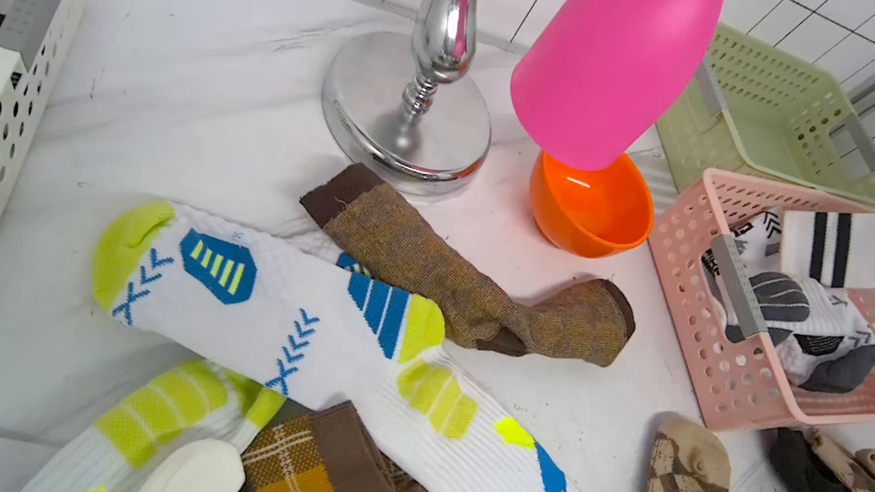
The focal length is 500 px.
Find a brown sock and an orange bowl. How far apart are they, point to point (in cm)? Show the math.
Brown sock: pixel (579, 323), depth ≈ 37.7 cm
Orange bowl: pixel (614, 217), depth ≈ 43.9 cm
Offset across the image ≈ 9.5 cm
Depth offset = 43.9 − 37.7 = 6.2 cm
Straight-line distance = √(offset across the image² + depth offset²) = √(9.5² + 6.2²) = 11.3 cm
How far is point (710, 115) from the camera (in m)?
0.514
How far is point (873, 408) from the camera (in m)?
0.531
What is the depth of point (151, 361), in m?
0.275
